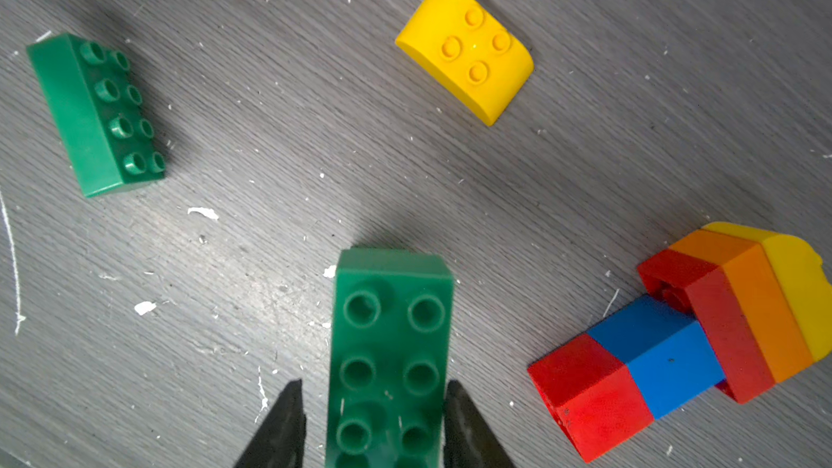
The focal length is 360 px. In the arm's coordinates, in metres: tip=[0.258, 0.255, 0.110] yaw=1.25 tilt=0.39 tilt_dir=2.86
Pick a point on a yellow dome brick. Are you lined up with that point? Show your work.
Yellow dome brick: pixel (463, 52)
Spot straight below the gripper: (383, 397)
Error right in the picture ≈ 0.034 m
Error up in the picture ≈ 0.106 m
Picture right, in the arm's axes = (cos(yaw), sin(yaw)) = (cos(1.25), sin(1.25)) = (0.315, 0.949)
Picture up, in the arm's axes = (-sin(yaw), cos(yaw)) = (-0.949, 0.315)
Move = error right × picture right + error up × picture up = 0.034 × (0.315, 0.949) + 0.106 × (-0.949, 0.315) = (-0.090, 0.066) m
Goal = tip + move = (0.258, 0.255) + (-0.090, 0.066) = (0.168, 0.321) m
Length of the move = √((-0.090)² + 0.066²) = 0.112 m
Lined up (within 0.02 m)? 0.112 ≥ 0.02, so no
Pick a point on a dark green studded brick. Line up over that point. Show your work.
Dark green studded brick: pixel (389, 358)
Spot straight below the gripper: (383, 397)
Error right in the picture ≈ 0.002 m
Error up in the picture ≈ 0.014 m
Picture right, in the arm's axes = (cos(yaw), sin(yaw)) = (cos(1.25), sin(1.25)) = (0.315, 0.949)
Picture up, in the arm's axes = (-sin(yaw), cos(yaw)) = (-0.949, 0.315)
Move = error right × picture right + error up × picture up = 0.002 × (0.315, 0.949) + 0.014 × (-0.949, 0.315) = (-0.013, 0.006) m
Goal = tip + move = (0.258, 0.255) + (-0.013, 0.006) = (0.245, 0.261) m
Length of the move = √((-0.013)² + 0.006²) = 0.014 m
Lined up already (within 0.02 m)? 0.014 < 0.02, so yes
